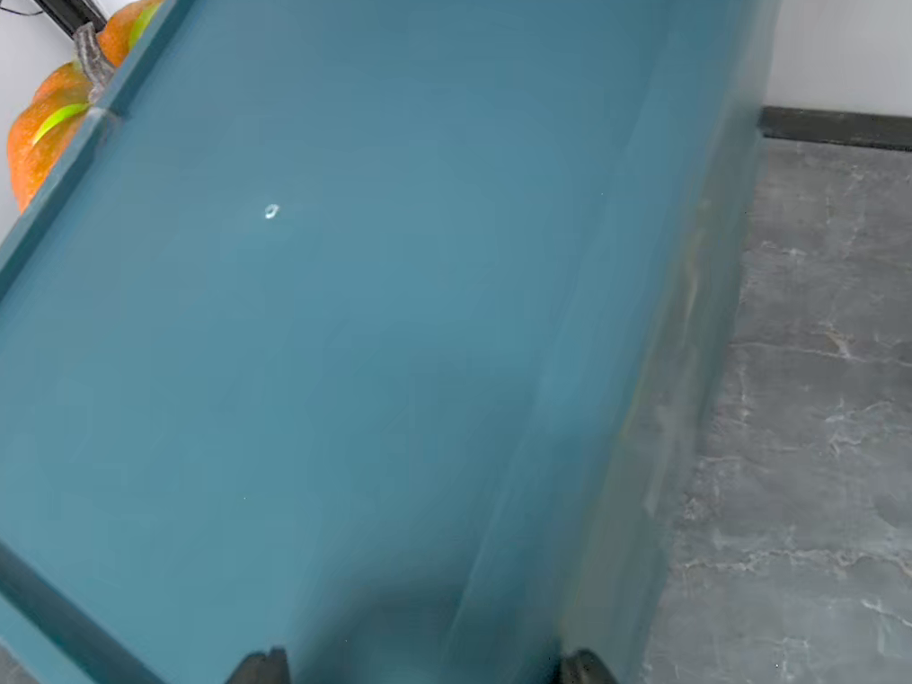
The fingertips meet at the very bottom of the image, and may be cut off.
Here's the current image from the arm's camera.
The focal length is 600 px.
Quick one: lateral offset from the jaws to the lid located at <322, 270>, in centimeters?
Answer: Around 2.3 centimeters left.
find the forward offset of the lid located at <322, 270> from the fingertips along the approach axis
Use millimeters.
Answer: Approximately 64 millimeters.
